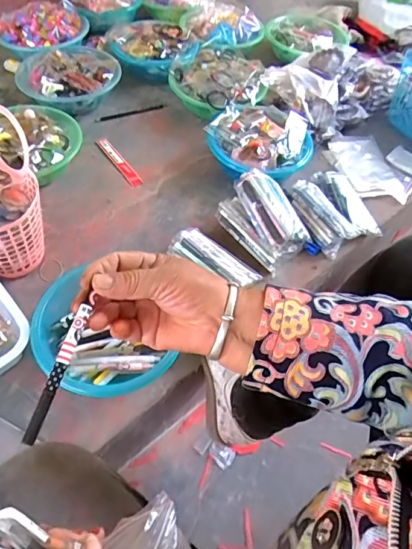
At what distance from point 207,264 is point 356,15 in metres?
1.160

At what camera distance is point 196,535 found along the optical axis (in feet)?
2.490

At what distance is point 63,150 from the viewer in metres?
0.924

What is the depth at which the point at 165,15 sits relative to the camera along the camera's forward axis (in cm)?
133.9

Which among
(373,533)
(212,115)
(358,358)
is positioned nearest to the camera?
(373,533)

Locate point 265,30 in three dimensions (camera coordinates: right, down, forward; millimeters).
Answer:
(176, -719, 1279)

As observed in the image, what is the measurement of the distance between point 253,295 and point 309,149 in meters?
0.745

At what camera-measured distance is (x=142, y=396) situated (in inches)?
27.36

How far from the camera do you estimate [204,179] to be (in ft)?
3.279

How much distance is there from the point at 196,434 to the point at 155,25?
1051mm

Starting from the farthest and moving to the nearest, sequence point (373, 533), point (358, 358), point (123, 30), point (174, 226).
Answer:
point (123, 30) → point (174, 226) → point (358, 358) → point (373, 533)

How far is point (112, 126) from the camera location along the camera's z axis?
1073 millimetres

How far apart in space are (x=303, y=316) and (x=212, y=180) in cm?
70.5

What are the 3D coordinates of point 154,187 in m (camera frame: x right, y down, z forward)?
(-0.110, -0.189, 0.954)

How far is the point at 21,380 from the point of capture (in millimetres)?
693

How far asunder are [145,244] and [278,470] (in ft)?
1.599

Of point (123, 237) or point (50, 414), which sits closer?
point (50, 414)

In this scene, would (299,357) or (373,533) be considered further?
(299,357)

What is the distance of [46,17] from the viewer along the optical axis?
1.160 metres

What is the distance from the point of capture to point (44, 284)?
801 mm

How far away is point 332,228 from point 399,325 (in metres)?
0.538

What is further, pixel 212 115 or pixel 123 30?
pixel 123 30

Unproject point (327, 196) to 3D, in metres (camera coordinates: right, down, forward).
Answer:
(0.252, -0.162, 0.909)
